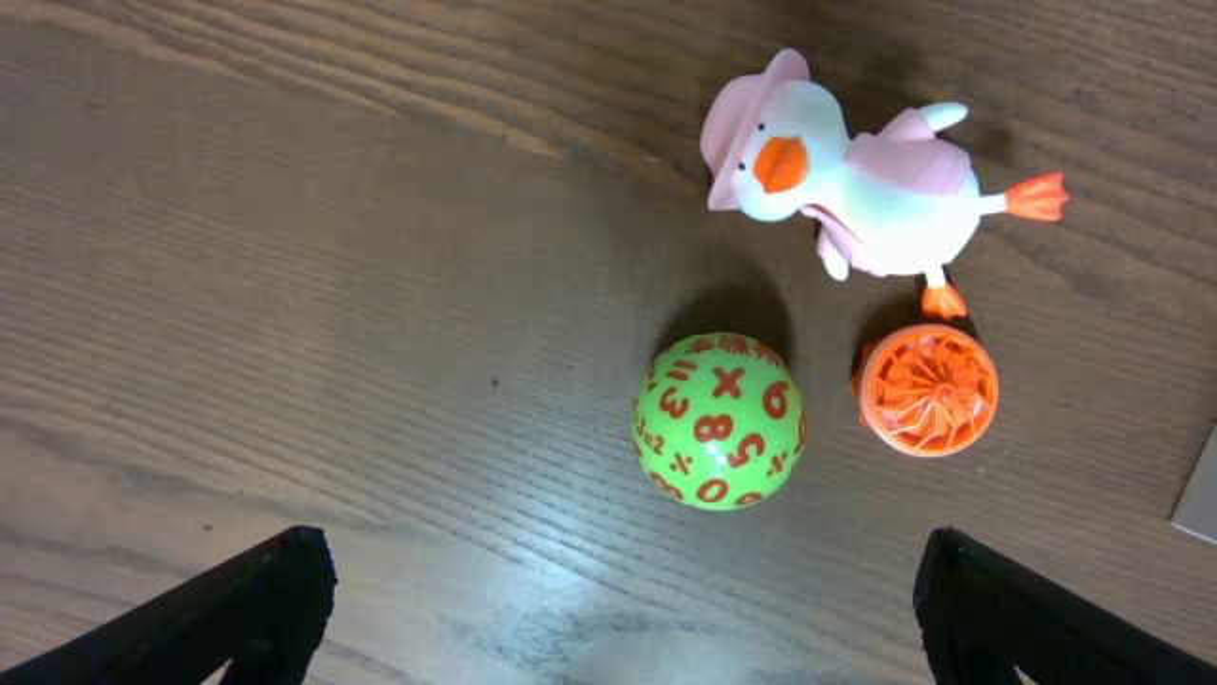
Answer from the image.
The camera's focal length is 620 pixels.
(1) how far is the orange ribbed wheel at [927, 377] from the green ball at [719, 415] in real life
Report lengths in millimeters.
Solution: About 92 mm.
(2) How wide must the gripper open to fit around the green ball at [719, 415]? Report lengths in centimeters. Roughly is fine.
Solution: About 6 cm.
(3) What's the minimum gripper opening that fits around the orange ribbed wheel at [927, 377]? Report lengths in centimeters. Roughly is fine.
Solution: About 5 cm.
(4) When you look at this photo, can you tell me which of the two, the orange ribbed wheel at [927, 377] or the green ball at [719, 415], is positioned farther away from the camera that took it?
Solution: The orange ribbed wheel.
